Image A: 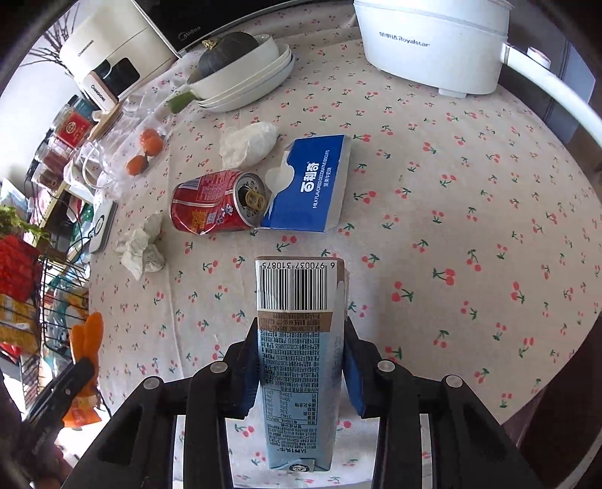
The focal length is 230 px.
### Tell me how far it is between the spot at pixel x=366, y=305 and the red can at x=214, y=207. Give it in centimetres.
14.5 cm

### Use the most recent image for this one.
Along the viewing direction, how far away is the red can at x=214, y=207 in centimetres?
18.4 cm

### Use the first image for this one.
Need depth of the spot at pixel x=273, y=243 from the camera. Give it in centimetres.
19.3 cm

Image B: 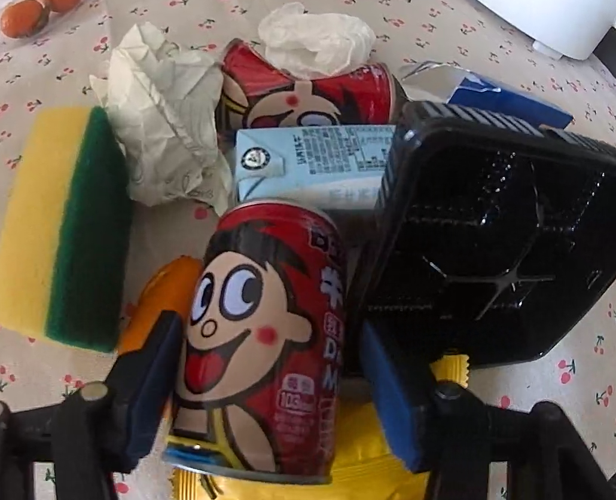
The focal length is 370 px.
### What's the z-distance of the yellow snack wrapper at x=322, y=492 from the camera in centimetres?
11.1 cm

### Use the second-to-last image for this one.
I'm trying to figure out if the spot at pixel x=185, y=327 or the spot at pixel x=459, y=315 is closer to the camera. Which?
the spot at pixel x=459, y=315

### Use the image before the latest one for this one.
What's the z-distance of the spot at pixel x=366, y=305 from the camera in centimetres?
15.1 cm

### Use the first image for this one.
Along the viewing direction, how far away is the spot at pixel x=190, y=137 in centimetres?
29.1 cm

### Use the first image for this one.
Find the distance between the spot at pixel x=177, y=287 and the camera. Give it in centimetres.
21.0 cm

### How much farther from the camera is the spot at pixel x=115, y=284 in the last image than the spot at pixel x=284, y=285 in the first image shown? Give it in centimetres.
4.9 cm

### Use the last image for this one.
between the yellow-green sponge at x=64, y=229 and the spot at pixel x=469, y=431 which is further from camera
the yellow-green sponge at x=64, y=229

